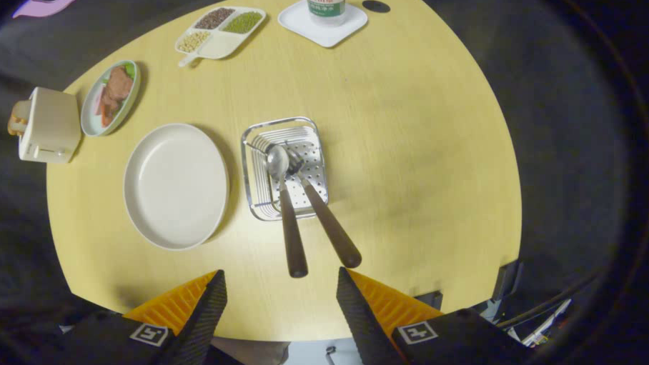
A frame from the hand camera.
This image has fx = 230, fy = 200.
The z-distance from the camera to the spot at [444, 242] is 11.8 in.
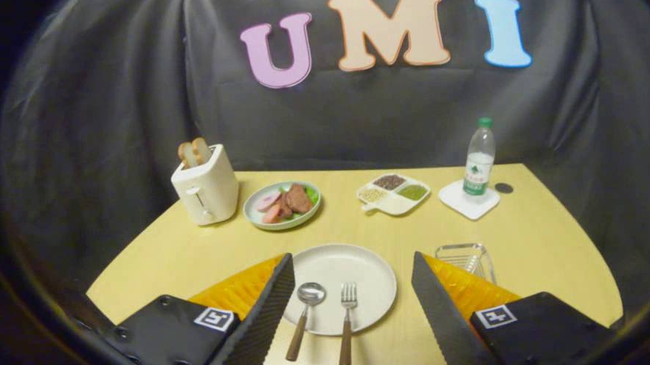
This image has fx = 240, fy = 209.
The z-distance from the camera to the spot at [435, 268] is 4.5 in.
